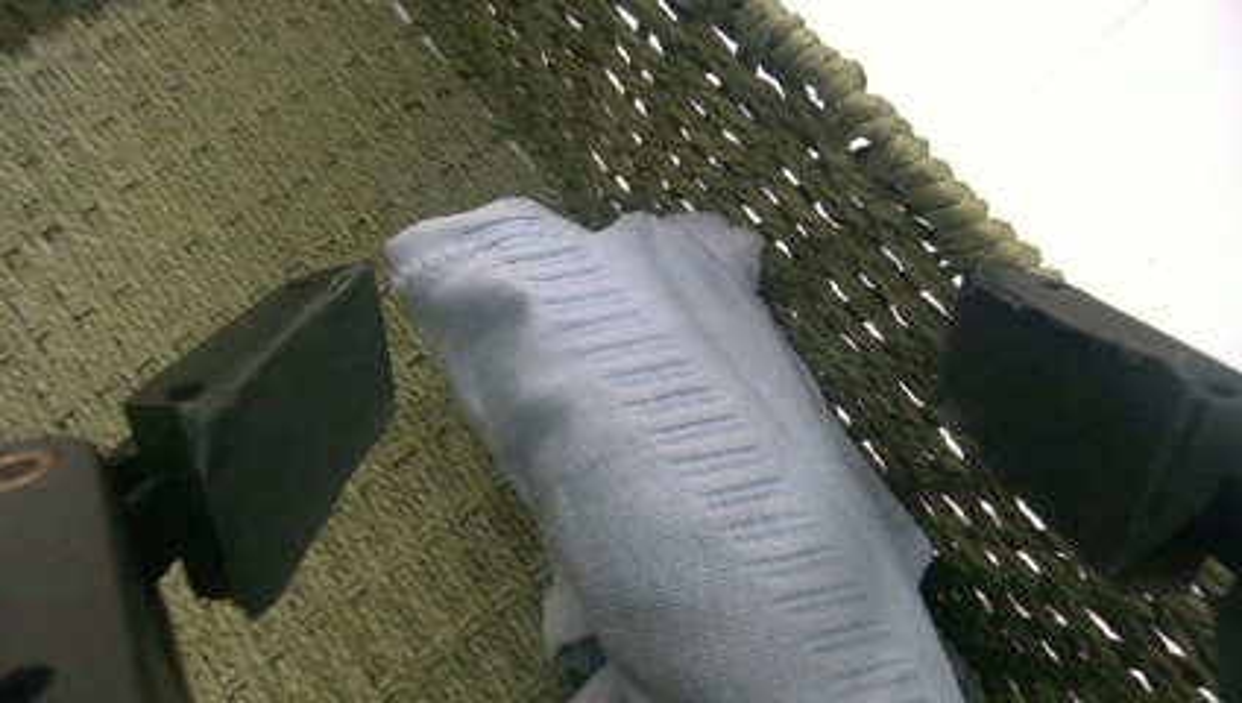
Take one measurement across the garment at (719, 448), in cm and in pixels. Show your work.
True span ≈ 6.2 cm
Edge pixels: (540, 524), (826, 403)
Span in pixels = sqrt((826 - 540)^2 + (524 - 403)^2) = 311 px
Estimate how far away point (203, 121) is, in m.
0.21
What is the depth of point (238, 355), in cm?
6.7
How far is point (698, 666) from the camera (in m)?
0.10
